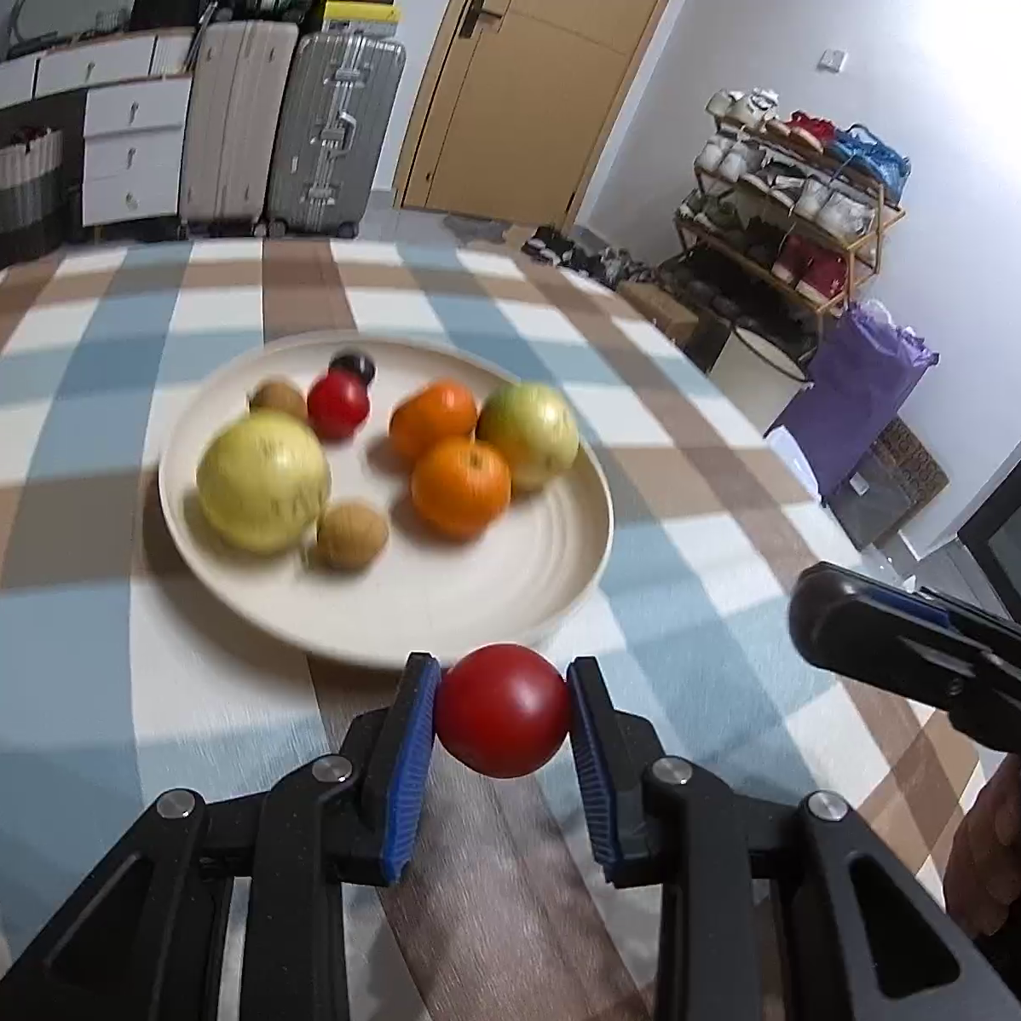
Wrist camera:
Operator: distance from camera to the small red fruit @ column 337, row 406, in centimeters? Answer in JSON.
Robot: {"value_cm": 24.4}
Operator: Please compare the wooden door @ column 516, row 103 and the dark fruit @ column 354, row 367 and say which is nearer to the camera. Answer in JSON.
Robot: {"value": "dark fruit"}
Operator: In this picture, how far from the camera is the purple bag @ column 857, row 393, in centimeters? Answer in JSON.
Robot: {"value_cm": 118.0}
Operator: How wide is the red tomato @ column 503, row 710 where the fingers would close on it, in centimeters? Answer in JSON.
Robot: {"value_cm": 3.1}
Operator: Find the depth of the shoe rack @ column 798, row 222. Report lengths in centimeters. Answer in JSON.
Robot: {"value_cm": 123.7}
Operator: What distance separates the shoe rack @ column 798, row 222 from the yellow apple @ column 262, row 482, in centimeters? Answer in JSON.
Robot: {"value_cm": 175.4}
